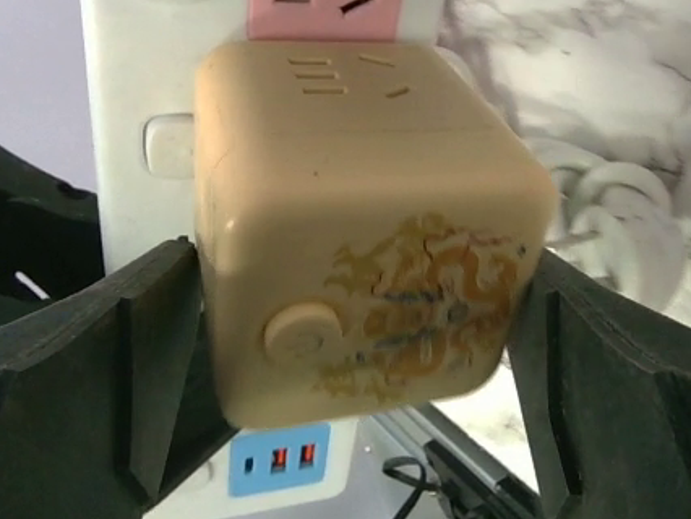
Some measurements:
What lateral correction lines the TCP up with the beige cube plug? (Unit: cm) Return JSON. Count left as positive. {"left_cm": -0.6}
